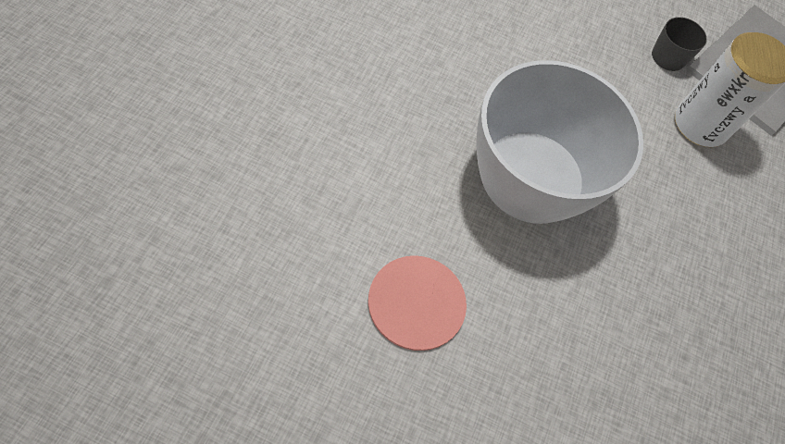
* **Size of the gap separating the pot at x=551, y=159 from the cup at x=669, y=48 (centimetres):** 16.6 cm
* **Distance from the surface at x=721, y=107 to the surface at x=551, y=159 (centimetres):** 18.3 cm
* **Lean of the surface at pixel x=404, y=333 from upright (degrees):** 90 degrees
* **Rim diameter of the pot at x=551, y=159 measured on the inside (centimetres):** 14.7 cm
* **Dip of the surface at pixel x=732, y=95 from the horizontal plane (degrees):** 90 degrees
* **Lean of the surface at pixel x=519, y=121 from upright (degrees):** 20 degrees
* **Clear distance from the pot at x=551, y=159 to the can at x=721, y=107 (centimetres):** 11.6 cm
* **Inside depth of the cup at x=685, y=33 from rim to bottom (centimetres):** 3.7 cm
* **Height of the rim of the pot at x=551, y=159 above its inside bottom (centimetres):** 8.9 cm
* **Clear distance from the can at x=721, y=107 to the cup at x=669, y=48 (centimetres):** 4.2 cm
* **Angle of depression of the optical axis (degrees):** 62 degrees
